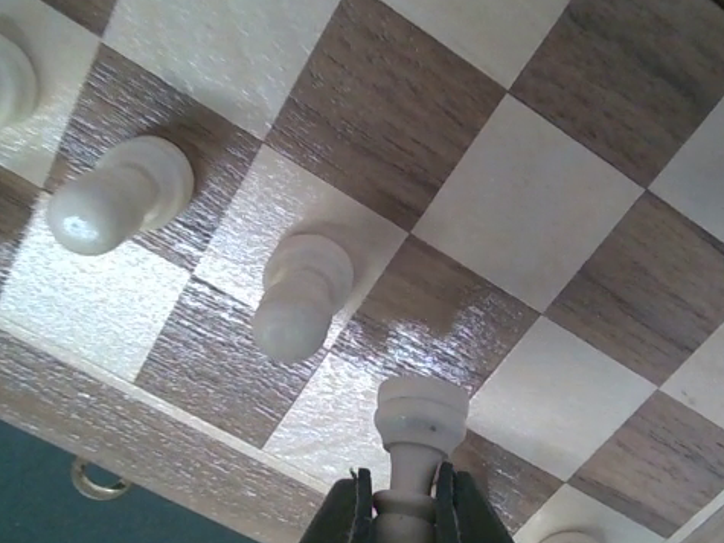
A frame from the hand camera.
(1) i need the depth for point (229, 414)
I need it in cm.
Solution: 12.8 cm
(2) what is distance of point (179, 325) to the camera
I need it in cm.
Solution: 12.0 cm
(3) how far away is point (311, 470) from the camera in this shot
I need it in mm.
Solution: 132 mm
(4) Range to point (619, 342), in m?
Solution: 0.115 m
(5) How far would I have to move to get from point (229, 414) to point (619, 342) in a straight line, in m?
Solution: 0.082 m
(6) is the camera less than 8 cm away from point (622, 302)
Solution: no
